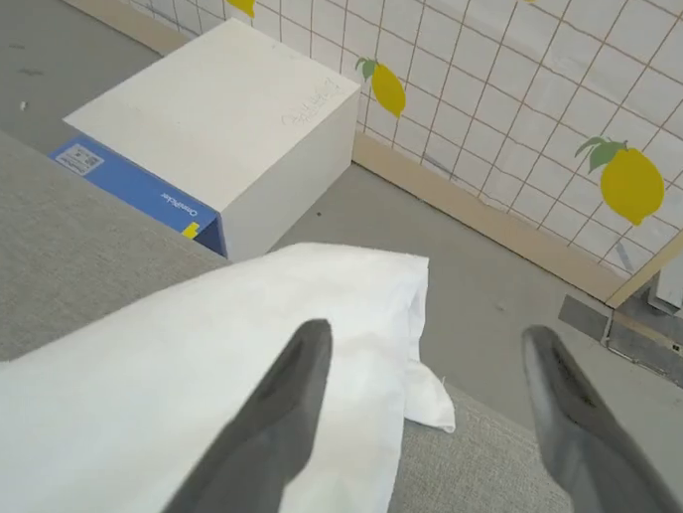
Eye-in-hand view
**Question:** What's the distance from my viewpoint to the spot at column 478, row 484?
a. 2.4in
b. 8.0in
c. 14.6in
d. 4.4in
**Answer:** b

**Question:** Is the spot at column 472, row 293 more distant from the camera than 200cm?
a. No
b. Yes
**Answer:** a

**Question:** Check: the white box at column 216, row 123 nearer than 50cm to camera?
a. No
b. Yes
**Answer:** a

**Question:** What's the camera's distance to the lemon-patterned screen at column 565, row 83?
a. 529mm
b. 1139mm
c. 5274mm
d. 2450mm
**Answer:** a

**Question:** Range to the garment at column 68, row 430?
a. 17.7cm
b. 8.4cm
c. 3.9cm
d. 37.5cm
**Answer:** a

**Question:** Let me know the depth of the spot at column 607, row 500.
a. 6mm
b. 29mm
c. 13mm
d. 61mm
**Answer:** d

